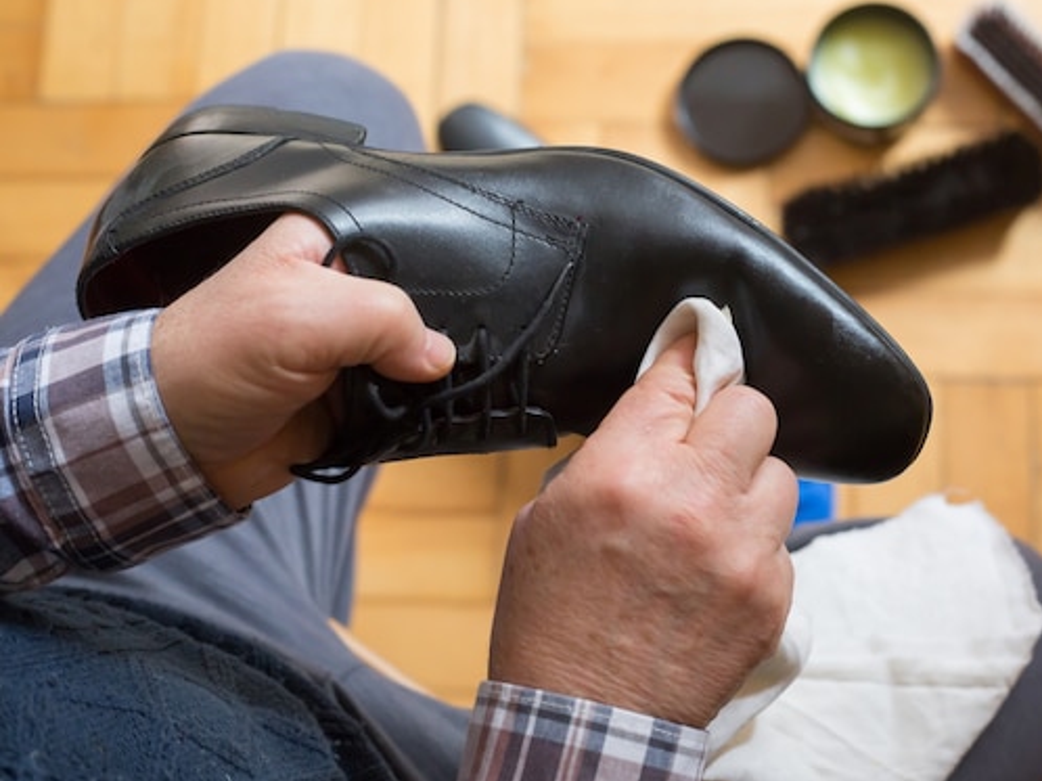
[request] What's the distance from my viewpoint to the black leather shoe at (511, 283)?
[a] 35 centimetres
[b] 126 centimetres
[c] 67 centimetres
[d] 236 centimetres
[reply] c
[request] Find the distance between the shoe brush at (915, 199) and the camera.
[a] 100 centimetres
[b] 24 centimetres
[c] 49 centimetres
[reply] a
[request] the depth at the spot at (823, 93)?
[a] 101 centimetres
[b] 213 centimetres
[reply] a
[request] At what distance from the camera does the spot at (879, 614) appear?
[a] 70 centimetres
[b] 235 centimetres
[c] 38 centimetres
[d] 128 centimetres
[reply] a
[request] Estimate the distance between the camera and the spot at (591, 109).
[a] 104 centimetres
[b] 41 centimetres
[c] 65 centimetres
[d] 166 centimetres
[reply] a
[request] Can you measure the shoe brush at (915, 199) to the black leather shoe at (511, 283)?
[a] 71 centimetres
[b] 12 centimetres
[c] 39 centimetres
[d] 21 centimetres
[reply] c
